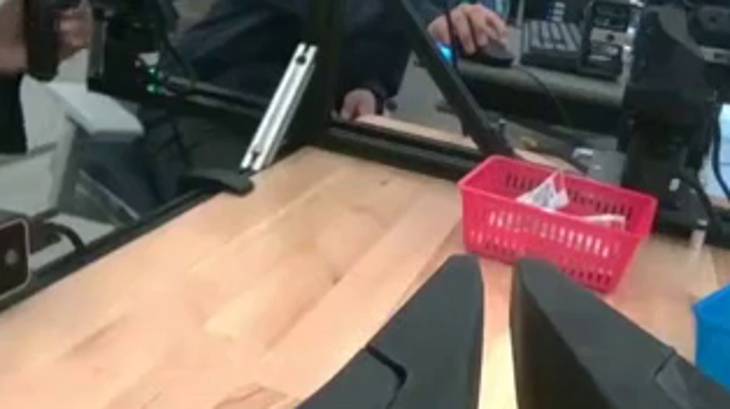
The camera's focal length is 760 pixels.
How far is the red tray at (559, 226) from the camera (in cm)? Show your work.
True size ≈ 13.9 cm
Edge pixels: (462, 197), (638, 248)
Size in pixels = √((638 − 462)² + (248 − 197)²) = 183 px
Depth = focal length × true size ÷ size in pixels = 760 × 13.9 ÷ 183 = 57.7 cm
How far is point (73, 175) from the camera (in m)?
1.548
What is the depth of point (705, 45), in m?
0.579
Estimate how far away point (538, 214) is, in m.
0.580
